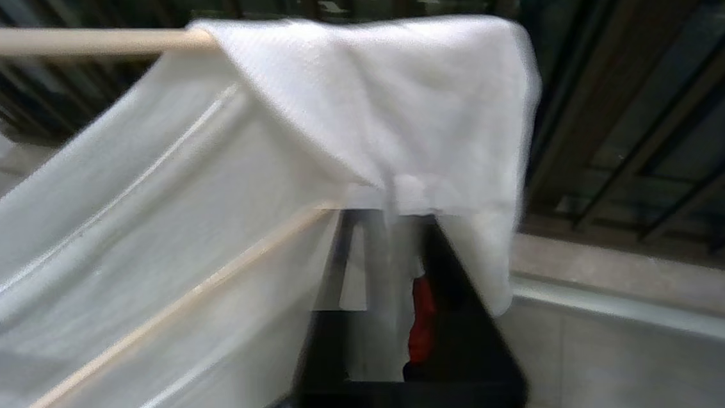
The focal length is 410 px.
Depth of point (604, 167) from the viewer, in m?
About 0.761 m from the camera.

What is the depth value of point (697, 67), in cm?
It's roughly 54.1 cm from the lens.

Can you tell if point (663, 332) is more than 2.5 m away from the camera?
no

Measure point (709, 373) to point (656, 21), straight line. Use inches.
About 37.7 in apart.

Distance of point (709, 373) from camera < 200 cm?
yes

